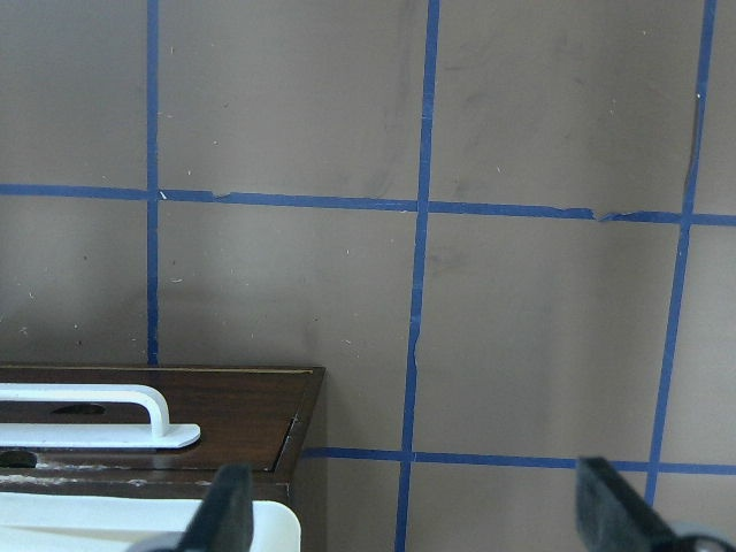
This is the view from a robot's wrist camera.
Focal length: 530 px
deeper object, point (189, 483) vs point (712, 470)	Point (712, 470).
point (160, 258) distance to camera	49 centimetres.
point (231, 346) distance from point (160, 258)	10 centimetres.
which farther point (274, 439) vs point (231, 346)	Point (231, 346).
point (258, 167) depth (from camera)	48 centimetres.
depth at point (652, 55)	46 centimetres.
